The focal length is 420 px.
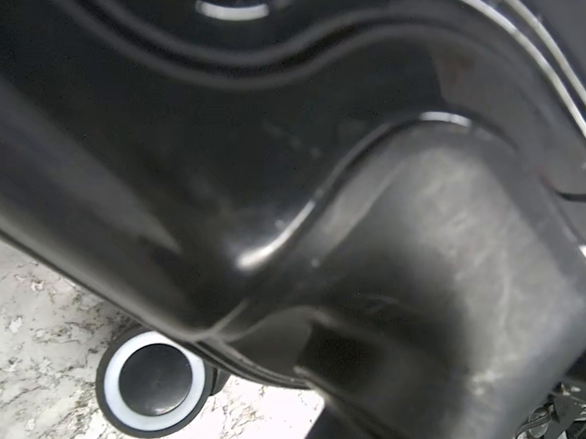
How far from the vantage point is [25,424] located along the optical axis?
0.237m

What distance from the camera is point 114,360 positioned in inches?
8.73

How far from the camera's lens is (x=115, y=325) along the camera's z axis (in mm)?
256

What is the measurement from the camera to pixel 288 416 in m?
0.296

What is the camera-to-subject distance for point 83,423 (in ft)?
0.810
